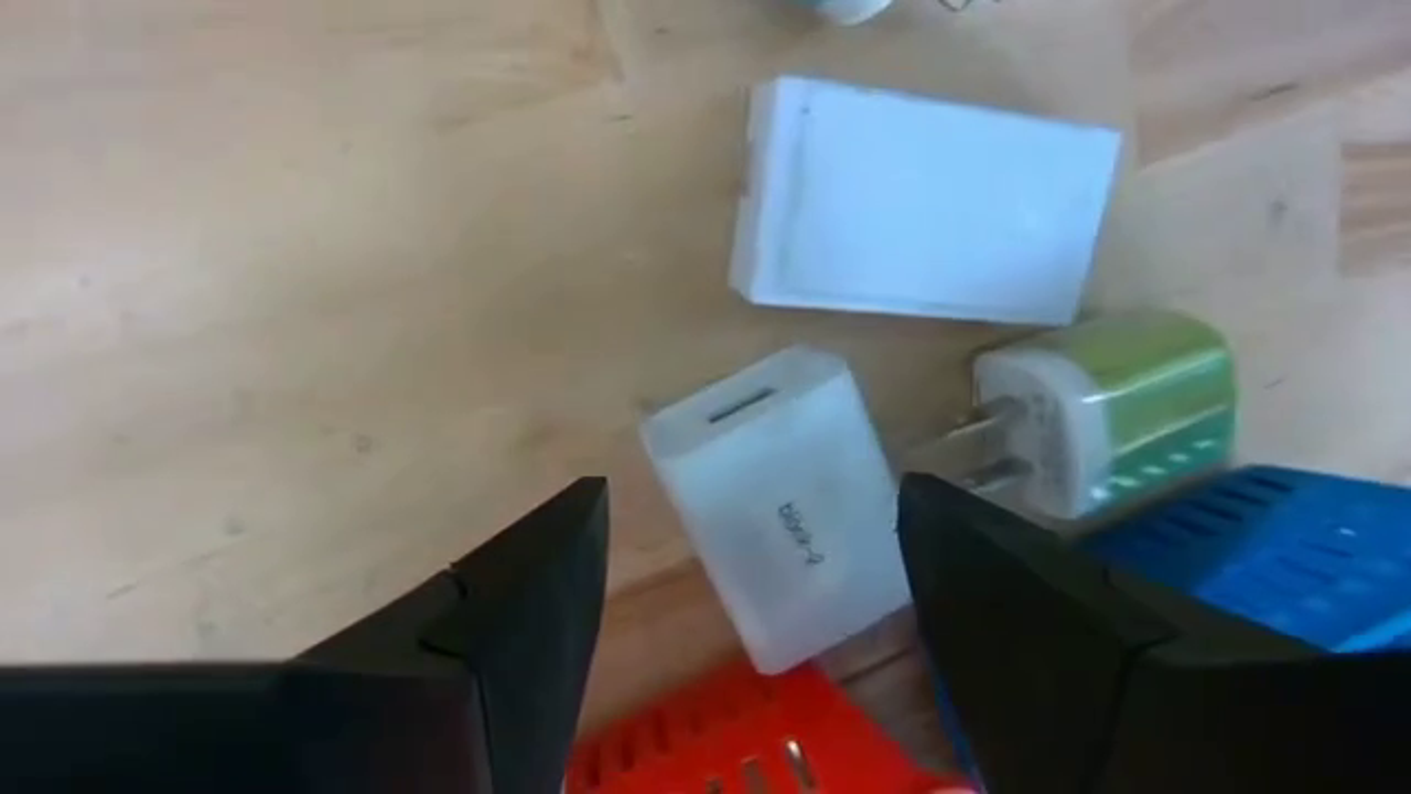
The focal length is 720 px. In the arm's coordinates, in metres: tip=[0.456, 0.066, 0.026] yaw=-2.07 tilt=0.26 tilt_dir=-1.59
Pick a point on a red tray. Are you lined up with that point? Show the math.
Red tray: pixel (739, 739)
Going straight down, the gripper lands at: (750, 487)
Error right in the picture: about 0.000 m
Error up in the picture: about -0.051 m
Picture right, in the arm's axes = (cos(yaw), sin(yaw)) = (cos(-2.07), sin(-2.07)) = (-0.479, -0.878)
Picture up, in the arm's axes = (-sin(yaw), cos(yaw)) = (0.878, -0.479)
Move = error right * picture right + error up * picture up = 0.000 * (-0.479, -0.878) + (-0.051) * (0.878, -0.479) = (-0.045, 0.024) m
New position = tip + move = (0.456, 0.066) + (-0.045, 0.024) = (0.411, 0.090) m
Distance to move = sqrt((-0.045)^2 + 0.024^2) = 0.051 m
Lined up (within 0.02 m)? 0.051 >= 0.02, so no
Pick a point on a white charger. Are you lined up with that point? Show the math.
White charger: pixel (785, 530)
Going straight down, the gripper lands at: (750, 487)
Error right in the picture: about 0.006 m
Error up in the picture: about -0.008 m
Picture right, in the arm's axes = (cos(yaw), sin(yaw)) = (cos(-2.07), sin(-2.07)) = (-0.479, -0.878)
Picture up, in the arm's axes = (-sin(yaw), cos(yaw)) = (0.878, -0.479)
Move = error right * picture right + error up * picture up = 0.006 * (-0.479, -0.878) + (-0.008) * (0.878, -0.479) = (-0.010, -0.001) m
New position = tip + move = (0.456, 0.066) + (-0.010, -0.001) = (0.446, 0.065) m
Distance to move = sqrt((-0.010)^2 + (-0.001)^2) = 0.010 m
Lined up (within 0.02 m)? 0.010 < 0.02, so yes
